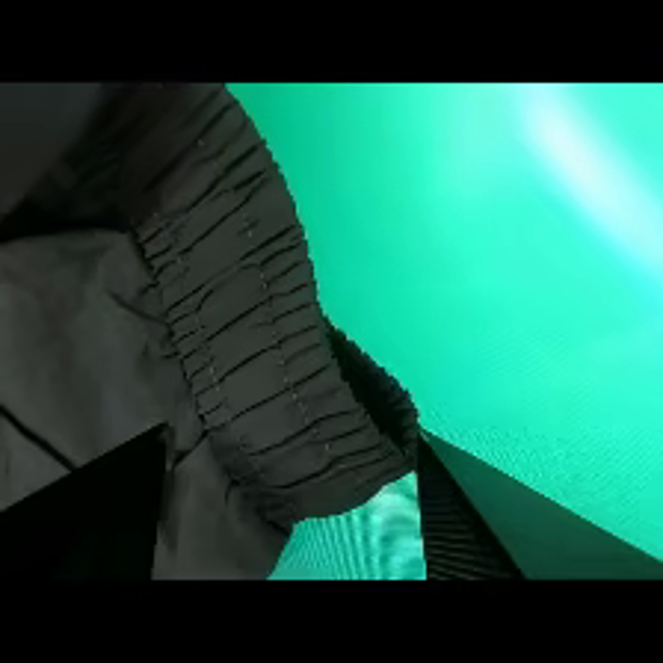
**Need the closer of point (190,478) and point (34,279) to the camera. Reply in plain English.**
Should be point (190,478).

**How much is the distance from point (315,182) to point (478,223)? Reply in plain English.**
My estimate is 3.9cm.

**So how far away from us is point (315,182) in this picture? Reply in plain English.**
About 15.7cm.

